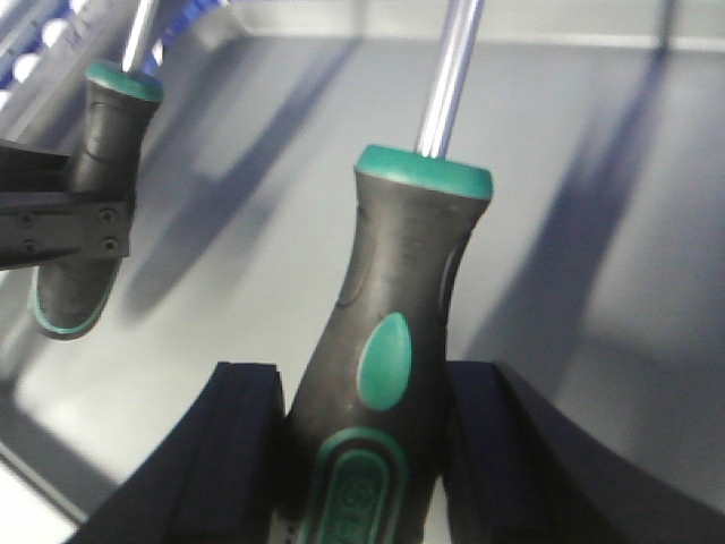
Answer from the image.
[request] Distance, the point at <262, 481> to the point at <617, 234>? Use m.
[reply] 0.157 metres
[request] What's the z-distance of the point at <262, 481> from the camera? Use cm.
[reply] 8.1 centimetres
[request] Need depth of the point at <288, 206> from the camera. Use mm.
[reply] 260 millimetres
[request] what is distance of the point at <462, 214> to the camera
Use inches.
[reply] 3.6 inches
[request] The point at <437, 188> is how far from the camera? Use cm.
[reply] 9.1 centimetres
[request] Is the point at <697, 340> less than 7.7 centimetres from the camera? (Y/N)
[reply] N
